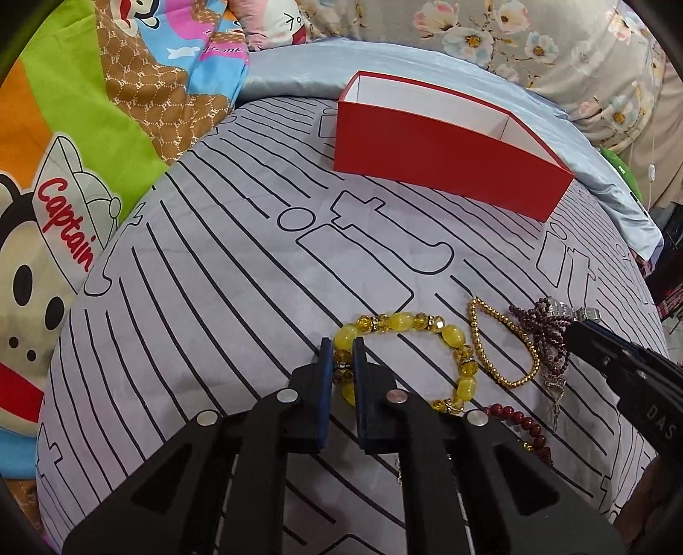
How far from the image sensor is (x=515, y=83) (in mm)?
729

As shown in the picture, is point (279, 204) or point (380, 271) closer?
point (380, 271)

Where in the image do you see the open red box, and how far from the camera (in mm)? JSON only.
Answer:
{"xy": [427, 157], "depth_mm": 189}

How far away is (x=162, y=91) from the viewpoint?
8.92 inches

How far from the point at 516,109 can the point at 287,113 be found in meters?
0.583

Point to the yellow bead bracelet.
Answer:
(412,322)

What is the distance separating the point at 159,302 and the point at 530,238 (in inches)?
11.44

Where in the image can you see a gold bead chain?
(504, 340)

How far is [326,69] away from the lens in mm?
358

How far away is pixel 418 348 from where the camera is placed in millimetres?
131

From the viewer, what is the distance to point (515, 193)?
195 mm

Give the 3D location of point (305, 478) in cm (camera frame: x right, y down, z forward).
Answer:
(-1.6, 8.9, 9.0)

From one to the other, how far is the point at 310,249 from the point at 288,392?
10.2 cm

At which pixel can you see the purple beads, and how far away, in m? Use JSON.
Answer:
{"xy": [541, 324], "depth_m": 0.134}

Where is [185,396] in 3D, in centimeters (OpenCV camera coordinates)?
(-7.8, 5.9, 10.4)

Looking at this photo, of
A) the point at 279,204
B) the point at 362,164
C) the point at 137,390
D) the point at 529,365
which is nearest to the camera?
the point at 137,390

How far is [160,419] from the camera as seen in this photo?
0.094m

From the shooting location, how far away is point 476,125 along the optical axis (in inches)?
11.67

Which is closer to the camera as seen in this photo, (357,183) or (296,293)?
(296,293)

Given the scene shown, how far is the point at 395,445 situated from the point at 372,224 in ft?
0.477

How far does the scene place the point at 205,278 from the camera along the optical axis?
14.2cm
